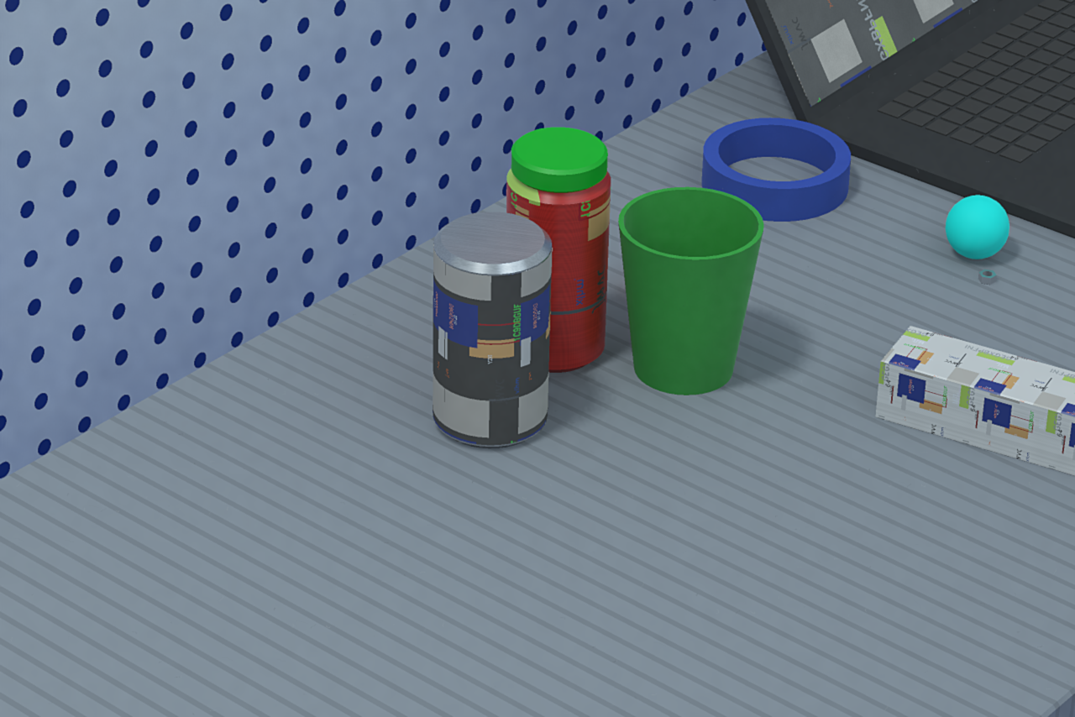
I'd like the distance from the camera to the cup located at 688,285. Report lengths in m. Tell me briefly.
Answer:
I'd estimate 1.87 m.
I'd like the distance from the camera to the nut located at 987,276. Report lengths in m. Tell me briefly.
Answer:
I'd estimate 2.03 m.
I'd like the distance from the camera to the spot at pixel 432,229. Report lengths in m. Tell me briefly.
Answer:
I'd estimate 2.41 m.
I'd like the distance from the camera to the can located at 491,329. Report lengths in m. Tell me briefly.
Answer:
I'd estimate 1.82 m.
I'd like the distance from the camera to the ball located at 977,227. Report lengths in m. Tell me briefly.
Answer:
I'd estimate 2.03 m.
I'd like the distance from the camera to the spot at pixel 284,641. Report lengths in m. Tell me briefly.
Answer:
I'd estimate 1.71 m.
